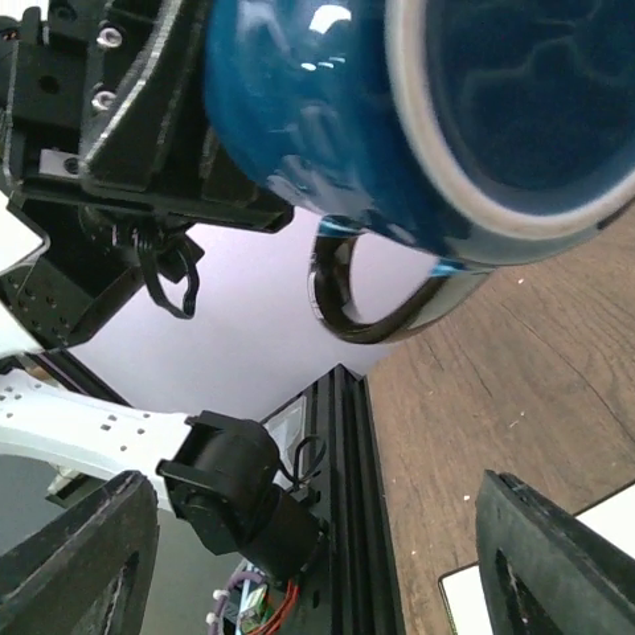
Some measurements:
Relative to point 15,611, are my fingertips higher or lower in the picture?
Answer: higher
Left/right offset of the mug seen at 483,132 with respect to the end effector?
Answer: right: 26 millimeters
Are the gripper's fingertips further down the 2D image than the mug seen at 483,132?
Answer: yes
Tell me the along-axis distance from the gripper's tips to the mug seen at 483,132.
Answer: around 14 millimeters
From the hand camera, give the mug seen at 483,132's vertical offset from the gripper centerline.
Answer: up: 64 millimeters
